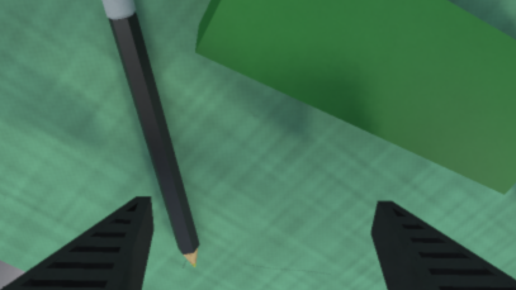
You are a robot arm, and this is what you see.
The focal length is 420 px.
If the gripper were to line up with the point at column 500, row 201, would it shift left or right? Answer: right
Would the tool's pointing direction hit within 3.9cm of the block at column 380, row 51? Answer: no
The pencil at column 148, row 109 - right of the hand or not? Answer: no
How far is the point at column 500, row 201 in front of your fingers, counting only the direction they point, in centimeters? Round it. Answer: 3cm
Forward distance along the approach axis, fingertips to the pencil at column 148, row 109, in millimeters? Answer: 15mm
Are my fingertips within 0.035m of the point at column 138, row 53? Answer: no
